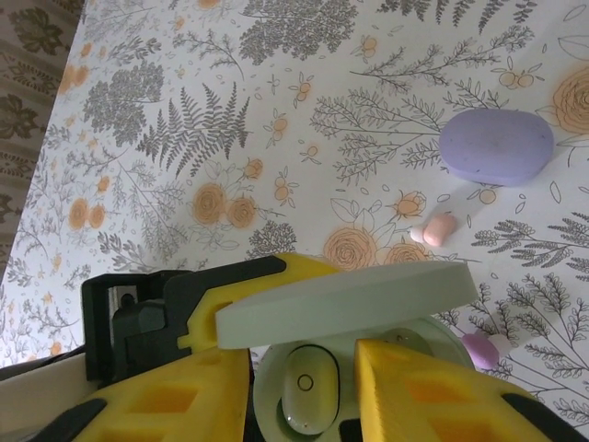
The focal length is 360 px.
tool tip to the pink earbud at pixel (x=440, y=230), distance please
(in centimetres) Format: JSON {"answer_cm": 15.7}
tool tip to the closed lilac case at pixel (x=497, y=145), distance please
(in centimetres) Format: JSON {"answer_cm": 17.2}
tool tip to the pale green charging case at pixel (x=418, y=327), distance please
(in centimetres) Format: JSON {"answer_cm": 3.1}
tool tip to the lilac earbud at pixel (x=483, y=350), distance please
(in centimetres) Format: JSON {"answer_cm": 15.1}
tool tip to the pale earbud at pixel (x=309, y=390), distance please
(in centimetres) Format: JSON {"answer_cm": 0.8}
